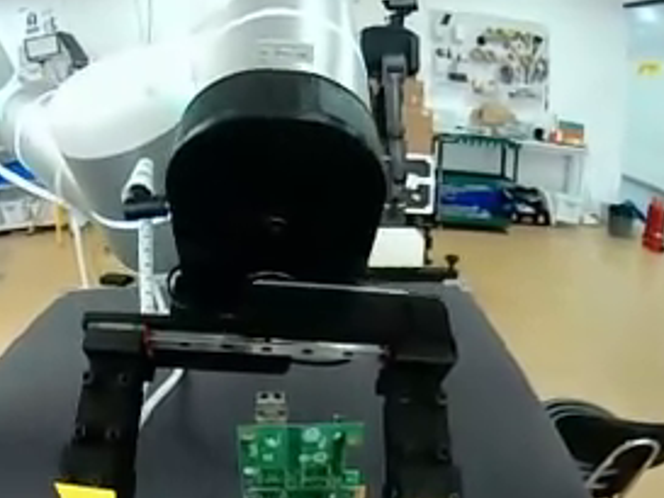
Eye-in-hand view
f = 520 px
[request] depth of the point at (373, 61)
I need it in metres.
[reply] 2.40 m, roughly.
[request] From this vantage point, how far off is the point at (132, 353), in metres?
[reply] 0.17 m or so.
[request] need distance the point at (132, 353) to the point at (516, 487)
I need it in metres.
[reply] I get 0.36 m.
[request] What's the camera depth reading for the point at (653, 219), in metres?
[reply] It's 3.85 m away.
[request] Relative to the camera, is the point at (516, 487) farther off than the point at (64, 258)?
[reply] Nope.
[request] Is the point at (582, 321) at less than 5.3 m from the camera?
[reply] Yep.
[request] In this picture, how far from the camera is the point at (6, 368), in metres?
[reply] 0.57 m.
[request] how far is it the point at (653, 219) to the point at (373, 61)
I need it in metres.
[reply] approx 2.99 m
